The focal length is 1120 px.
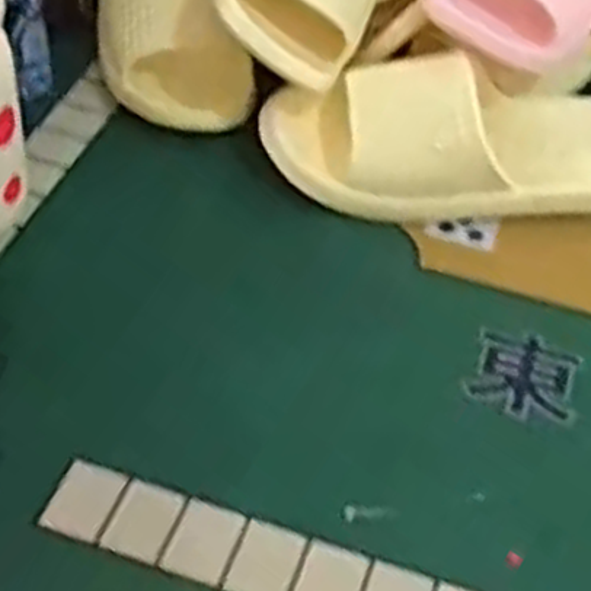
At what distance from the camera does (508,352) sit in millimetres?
634

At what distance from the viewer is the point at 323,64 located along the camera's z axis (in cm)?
73.2

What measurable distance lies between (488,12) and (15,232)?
1.097 ft

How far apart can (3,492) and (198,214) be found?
21.0 centimetres

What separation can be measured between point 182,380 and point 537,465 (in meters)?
0.189

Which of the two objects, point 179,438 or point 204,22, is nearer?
point 179,438

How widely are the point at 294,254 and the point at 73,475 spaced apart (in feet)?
0.626

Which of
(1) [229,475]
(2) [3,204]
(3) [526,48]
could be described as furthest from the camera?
(3) [526,48]

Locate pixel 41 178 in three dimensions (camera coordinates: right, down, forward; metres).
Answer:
(-0.169, -0.078, 0.740)

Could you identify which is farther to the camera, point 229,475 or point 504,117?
point 504,117

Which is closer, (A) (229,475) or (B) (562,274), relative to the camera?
(A) (229,475)

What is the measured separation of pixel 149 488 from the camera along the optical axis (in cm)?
55.9

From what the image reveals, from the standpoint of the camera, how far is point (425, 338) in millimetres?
631

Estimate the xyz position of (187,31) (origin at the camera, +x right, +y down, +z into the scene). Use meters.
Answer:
(-0.076, -0.184, 0.767)

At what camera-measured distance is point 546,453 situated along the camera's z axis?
0.586 m

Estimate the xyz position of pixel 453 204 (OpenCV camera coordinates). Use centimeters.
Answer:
(10.0, -5.8, 70.5)

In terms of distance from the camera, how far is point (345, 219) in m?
0.697

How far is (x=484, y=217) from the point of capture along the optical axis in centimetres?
71.1

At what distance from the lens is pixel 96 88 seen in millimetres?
800

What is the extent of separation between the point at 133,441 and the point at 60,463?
37 millimetres

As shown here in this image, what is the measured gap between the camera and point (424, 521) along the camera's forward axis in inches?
21.76

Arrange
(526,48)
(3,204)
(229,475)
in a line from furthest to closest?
1. (526,48)
2. (3,204)
3. (229,475)

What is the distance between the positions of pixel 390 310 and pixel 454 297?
0.046 metres
